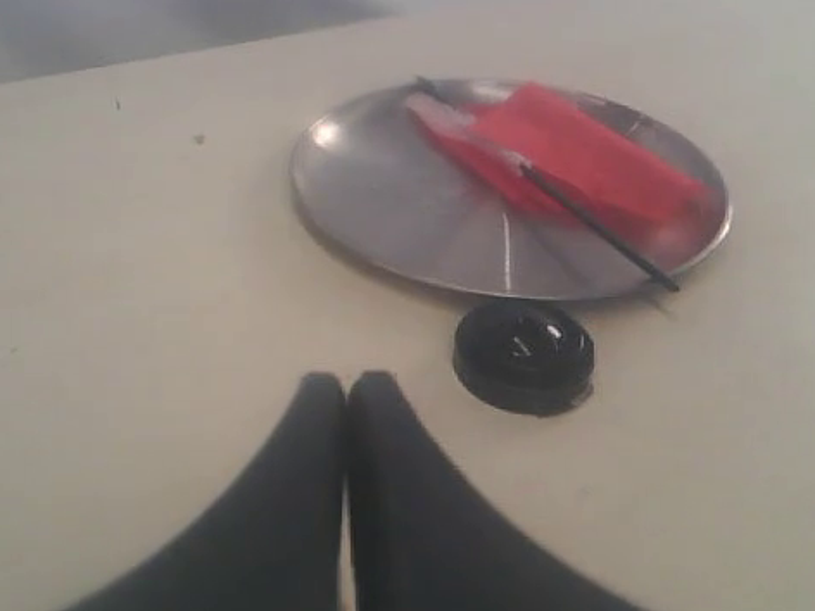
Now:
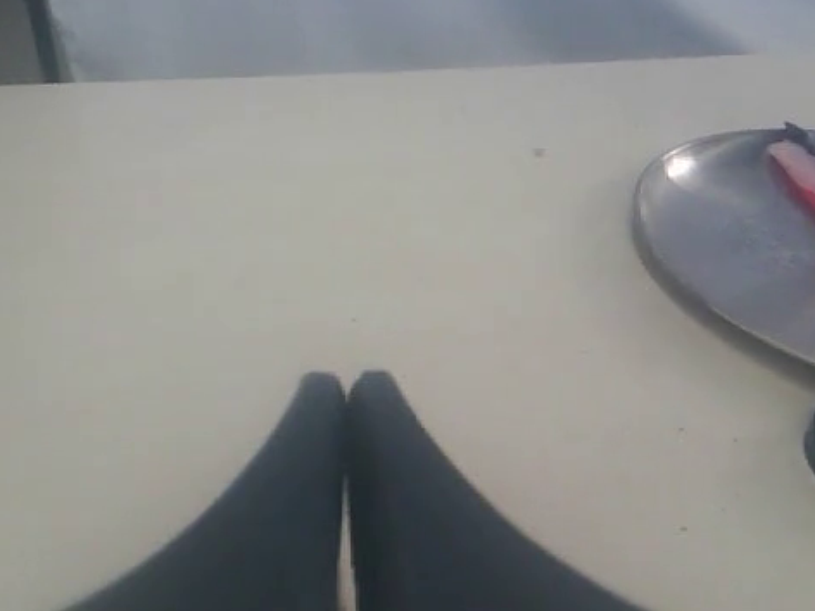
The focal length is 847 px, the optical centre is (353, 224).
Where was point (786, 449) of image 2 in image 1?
[440, 369]
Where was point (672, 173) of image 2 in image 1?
[320, 141]
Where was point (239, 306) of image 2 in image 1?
out of view
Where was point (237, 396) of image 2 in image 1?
out of view
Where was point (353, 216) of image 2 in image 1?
[6, 240]
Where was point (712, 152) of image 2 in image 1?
[353, 116]
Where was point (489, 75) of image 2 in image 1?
[143, 70]
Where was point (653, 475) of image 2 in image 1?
hidden
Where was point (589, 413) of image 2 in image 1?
[266, 383]
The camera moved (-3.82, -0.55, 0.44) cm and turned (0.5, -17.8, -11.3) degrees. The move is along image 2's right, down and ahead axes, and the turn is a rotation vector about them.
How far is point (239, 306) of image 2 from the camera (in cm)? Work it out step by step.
Same point in image 1: out of view, so can't triangulate
Estimated depth ≈ 43.7 cm
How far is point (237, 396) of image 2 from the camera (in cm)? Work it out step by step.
Same point in image 1: out of view, so can't triangulate
Estimated depth ≈ 38.1 cm
